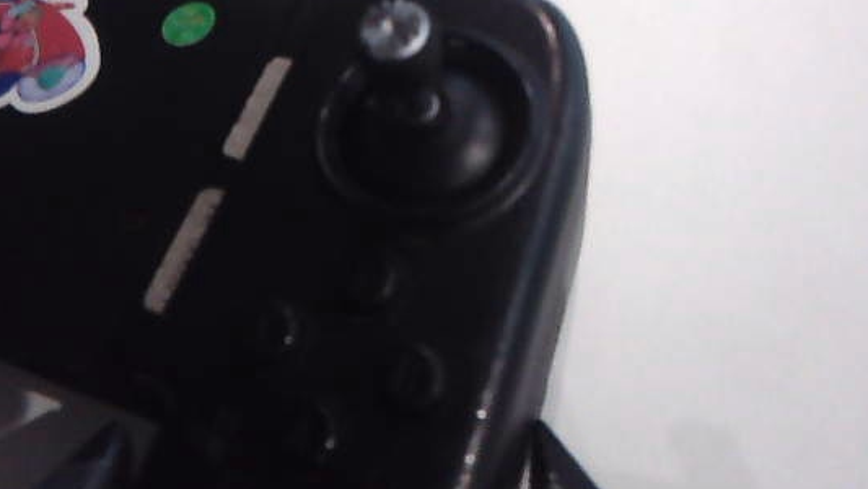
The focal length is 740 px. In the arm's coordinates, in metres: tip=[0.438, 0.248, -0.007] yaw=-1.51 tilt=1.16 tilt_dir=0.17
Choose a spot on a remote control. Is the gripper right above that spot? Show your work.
Remote control: pixel (191, 242)
Going straight down, the gripper lands at: (326, 429)
Error right in the picture ~ -0.019 m
Error up in the picture ~ 0.023 m
Picture right, in the arm's axes = (cos(yaw), sin(yaw)) = (cos(-1.51), sin(-1.51)) = (0.061, -0.998)
Picture up, in the arm's axes = (-sin(yaw), cos(yaw)) = (0.998, 0.061)
Move = error right * picture right + error up * picture up = -0.019 * (0.061, -0.998) + 0.023 * (0.998, 0.061) = (0.022, 0.020) m
Goal = tip + move = (0.438, 0.248) + (0.022, 0.020) = (0.460, 0.268) m
Length of the move = sqrt(0.022**2 + 0.020**2) = 0.030 m
Lined up (within 0.02 m)? 0.030 >= 0.02, so no
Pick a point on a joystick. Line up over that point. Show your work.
Joystick: pixel (396, 33)
Going straight down, the gripper lands at: (326, 429)
Error right in the picture ~ 0.017 m
Error up in the picture ~ 0.033 m
Picture right, in the arm's axes = (cos(yaw), sin(yaw)) = (cos(-1.51), sin(-1.51)) = (0.061, -0.998)
Picture up, in the arm's axes = (-sin(yaw), cos(yaw)) = (0.998, 0.061)
Move = error right * picture right + error up * picture up = 0.017 * (0.061, -0.998) + 0.033 * (0.998, 0.061) = (0.034, -0.015) m
Goal = tip + move = (0.438, 0.248) + (0.034, -0.015) = (0.472, 0.233) m
Length of the move = sqrt(0.034**2 + (-0.015)**2) = 0.037 m
Already lined up (within 0.02 m)? 0.037 >= 0.02, so no
